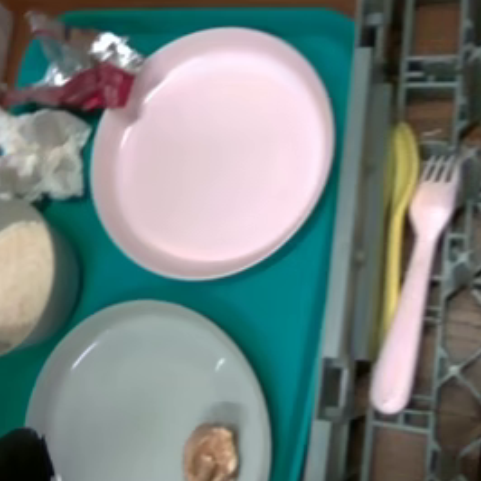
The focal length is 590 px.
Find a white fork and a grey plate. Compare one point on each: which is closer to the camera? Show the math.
White fork: pixel (434, 201), depth ≈ 34.2 cm
Grey plate: pixel (145, 375), depth ≈ 41.5 cm
Depths: 34.2 < 41.5
Closer: white fork
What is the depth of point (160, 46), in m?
0.47
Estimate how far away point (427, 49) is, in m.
0.39
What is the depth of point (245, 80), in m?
0.43
